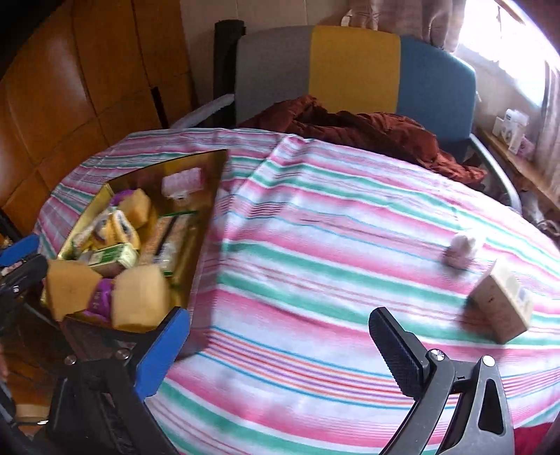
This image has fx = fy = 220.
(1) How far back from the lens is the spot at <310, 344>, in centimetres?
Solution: 17 centimetres.
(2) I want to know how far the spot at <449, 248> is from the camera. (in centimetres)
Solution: 23 centimetres.
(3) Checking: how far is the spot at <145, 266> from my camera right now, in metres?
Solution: 0.18 metres.
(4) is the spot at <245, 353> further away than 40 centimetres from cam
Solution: Nope.
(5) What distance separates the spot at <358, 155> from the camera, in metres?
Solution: 0.37 metres.
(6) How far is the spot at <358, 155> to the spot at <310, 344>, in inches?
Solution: 14 inches.
